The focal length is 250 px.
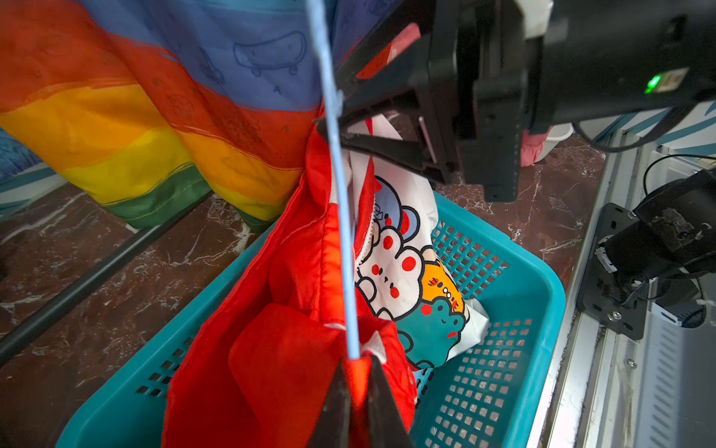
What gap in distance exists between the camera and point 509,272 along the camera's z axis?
0.264 meters

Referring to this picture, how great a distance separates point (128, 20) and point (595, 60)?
256 mm

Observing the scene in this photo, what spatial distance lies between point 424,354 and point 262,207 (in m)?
0.230

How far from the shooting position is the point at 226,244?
36.2 cm

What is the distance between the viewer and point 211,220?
0.380 metres

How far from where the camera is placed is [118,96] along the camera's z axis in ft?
0.775

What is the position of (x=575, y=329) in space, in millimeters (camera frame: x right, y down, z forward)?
(281, 128, 321)

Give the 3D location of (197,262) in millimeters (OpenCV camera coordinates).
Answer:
(-222, 51, 348)

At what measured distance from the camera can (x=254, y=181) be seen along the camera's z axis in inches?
9.95

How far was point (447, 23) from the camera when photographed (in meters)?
0.092

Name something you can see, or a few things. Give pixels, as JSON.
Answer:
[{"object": "blue hanger", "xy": [341, 217]}]

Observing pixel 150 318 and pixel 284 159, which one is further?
pixel 150 318

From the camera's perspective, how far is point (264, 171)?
0.240m

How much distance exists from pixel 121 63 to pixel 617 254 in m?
0.593

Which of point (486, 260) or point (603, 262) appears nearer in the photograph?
point (486, 260)

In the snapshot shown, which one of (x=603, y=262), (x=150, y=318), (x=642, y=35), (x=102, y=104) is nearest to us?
(x=642, y=35)

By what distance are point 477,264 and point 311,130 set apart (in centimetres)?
22.2

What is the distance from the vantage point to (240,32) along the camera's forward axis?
141mm
